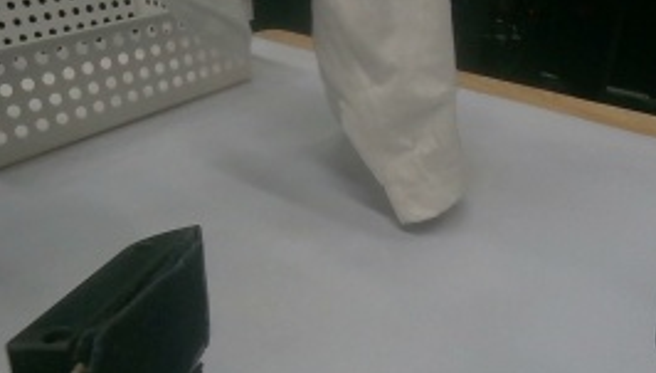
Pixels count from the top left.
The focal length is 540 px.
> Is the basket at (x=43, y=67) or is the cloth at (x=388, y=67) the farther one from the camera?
The more distant is the basket.
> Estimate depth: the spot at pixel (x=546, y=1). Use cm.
Maybe 189.6cm.
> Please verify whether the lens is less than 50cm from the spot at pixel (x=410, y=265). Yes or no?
Yes.
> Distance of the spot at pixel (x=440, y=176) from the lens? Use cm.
That's 31.1cm.
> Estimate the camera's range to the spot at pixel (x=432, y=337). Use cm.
I'd estimate 24.6cm.
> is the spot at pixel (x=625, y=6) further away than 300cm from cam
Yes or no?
No.
